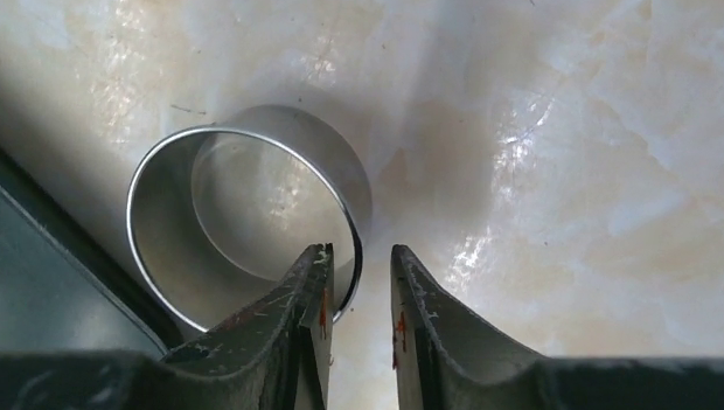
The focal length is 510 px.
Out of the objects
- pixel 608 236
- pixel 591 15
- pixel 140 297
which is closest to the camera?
pixel 591 15

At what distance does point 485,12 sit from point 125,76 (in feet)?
0.390

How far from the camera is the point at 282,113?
0.535ft

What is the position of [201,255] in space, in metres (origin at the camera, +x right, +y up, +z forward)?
(-0.056, -0.017, 0.178)

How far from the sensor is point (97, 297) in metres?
0.207

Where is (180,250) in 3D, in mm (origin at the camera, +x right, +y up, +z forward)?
(-60, -15, 169)

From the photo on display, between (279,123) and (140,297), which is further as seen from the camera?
(140,297)

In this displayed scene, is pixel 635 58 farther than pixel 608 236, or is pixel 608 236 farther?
pixel 608 236

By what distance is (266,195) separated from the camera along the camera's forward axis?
175mm

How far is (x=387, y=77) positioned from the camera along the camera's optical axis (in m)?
0.155

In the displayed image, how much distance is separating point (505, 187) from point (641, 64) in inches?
2.09

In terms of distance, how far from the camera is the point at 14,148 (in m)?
0.188

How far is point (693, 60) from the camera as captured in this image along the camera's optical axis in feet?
0.454

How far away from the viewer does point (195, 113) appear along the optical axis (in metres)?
0.170

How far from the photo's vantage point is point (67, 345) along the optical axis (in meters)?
0.219

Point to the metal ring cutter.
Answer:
[339,152]

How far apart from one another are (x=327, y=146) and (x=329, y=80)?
0.021m

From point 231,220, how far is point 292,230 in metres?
0.022
